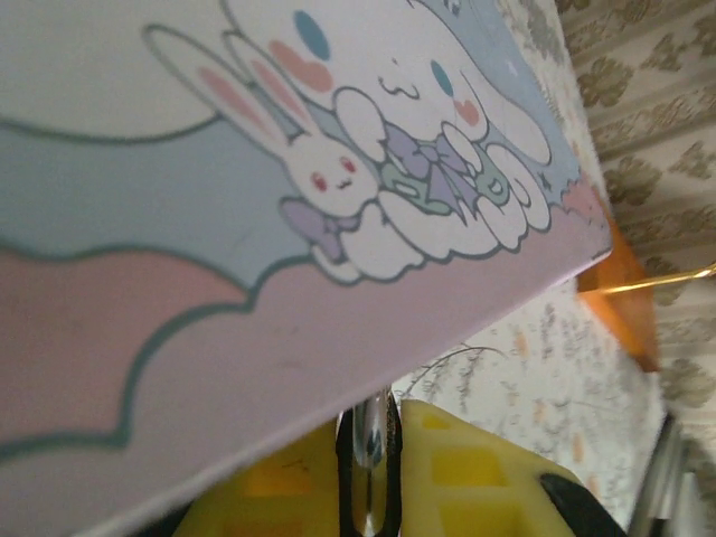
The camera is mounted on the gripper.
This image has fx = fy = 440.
A straight line from the surface at (x=665, y=397) to the surface at (x=646, y=503) would be 23 centimetres long.
Seen from the camera, the surface at (x=655, y=153) lies at a depth of 57 centimetres.
The depth of the surface at (x=647, y=38) is 56 centimetres.
Measured from the camera, the surface at (x=646, y=503) is 41 centimetres away.
